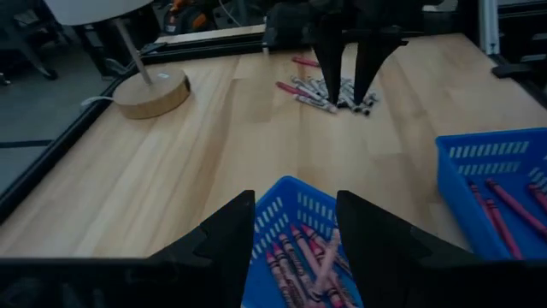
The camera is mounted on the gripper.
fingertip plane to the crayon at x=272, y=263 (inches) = 4.4
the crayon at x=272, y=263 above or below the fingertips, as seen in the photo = below
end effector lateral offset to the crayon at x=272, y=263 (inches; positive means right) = -0.5
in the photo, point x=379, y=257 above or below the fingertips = below
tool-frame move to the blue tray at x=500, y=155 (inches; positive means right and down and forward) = [8.9, 1.6, 6.9]
